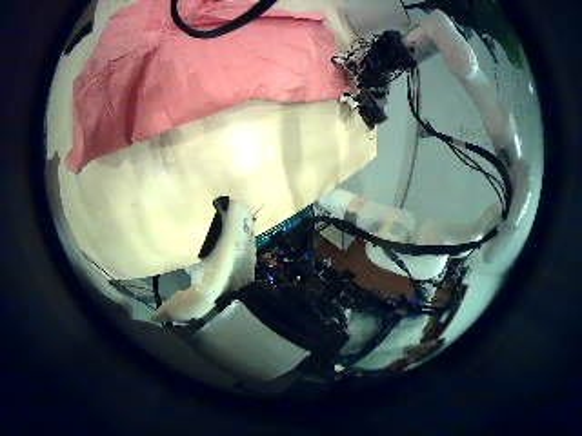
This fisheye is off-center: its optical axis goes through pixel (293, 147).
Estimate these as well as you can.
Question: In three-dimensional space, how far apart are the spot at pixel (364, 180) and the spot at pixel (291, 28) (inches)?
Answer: 52.9 in

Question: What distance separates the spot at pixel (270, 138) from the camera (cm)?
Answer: 28.0 cm

